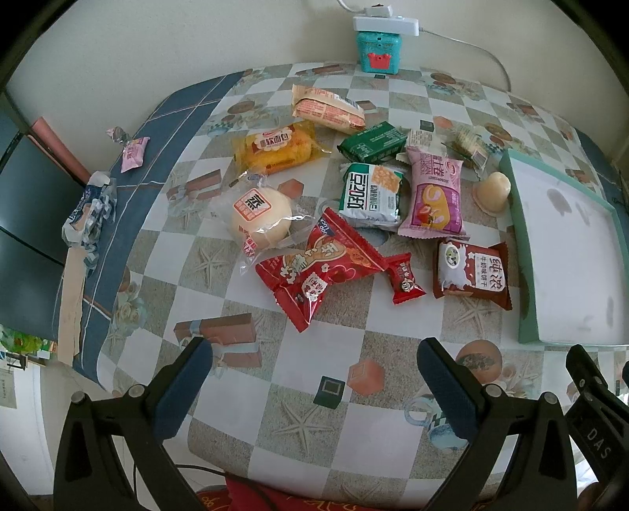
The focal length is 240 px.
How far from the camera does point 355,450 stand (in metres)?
0.158

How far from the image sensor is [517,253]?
0.193 m

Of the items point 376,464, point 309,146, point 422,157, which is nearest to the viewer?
point 376,464

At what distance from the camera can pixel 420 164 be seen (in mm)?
207

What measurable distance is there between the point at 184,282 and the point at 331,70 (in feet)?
1.533

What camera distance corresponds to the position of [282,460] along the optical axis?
16.2 cm

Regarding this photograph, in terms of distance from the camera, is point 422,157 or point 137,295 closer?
point 422,157

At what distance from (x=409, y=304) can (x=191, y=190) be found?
0.305 meters

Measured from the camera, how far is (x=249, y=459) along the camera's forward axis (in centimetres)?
16.5

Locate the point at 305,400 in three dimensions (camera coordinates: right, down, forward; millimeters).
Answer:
(-7, 109, 182)

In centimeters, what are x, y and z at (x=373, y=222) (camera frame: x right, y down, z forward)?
(5.4, -4.2, 20.9)

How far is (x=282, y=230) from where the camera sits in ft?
0.693

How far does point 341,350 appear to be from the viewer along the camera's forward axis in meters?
0.195

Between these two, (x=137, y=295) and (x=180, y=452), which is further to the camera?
(x=137, y=295)

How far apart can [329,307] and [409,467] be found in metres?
0.167

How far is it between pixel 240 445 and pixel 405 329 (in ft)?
0.601

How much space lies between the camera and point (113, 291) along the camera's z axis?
260mm
